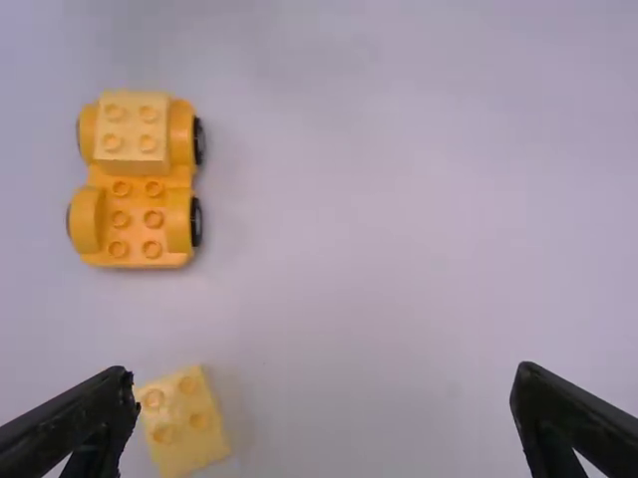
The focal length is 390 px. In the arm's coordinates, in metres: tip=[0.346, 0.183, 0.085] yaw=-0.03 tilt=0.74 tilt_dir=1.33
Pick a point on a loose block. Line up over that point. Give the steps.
Loose block: at (184, 419)
Where the gripper would land: (282, 367)
Error right in the picture ≈ -0.046 m
Error up in the picture ≈ -0.022 m
Picture right, in the arm's axes = (cos(yaw), sin(yaw)) = (cos(-0.03), sin(-0.03)) = (1.000, -0.030)
Picture up, in the arm's axes = (-sin(yaw), cos(yaw)) = (0.030, 1.000)
Move = error right × picture right + error up × picture up = -0.046 × (1.000, -0.030) + (-0.022) × (0.030, 1.000) = (-0.047, -0.021) m
Target = tip + move = (0.346, 0.183) + (-0.047, -0.021) = (0.299, 0.162) m
Distance to move = √((-0.047)² + (-0.021)²) = 0.051 m
Lined up before moving (within 0.02 m)? 0.051 ≥ 0.02, so no
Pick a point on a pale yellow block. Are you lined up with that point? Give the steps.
Pale yellow block: at (133, 134)
Where the gripper would land: (282, 367)
Error right in the picture ≈ -0.078 m
Error up in the picture ≈ 0.110 m
Picture right, in the arm's axes = (cos(yaw), sin(yaw)) = (cos(-0.03), sin(-0.03)) = (1.000, -0.030)
Picture up, in the arm's axes = (-sin(yaw), cos(yaw)) = (0.030, 1.000)
Move = error right × picture right + error up × picture up = -0.078 × (1.000, -0.030) + 0.110 × (0.030, 1.000) = (-0.075, 0.112) m
Target = tip + move = (0.346, 0.183) + (-0.075, 0.112) = (0.271, 0.295) m
Distance to move = √((-0.075)² + 0.112²) = 0.135 m
Lined up (within 0.02 m)? 0.135 ≥ 0.02, so no
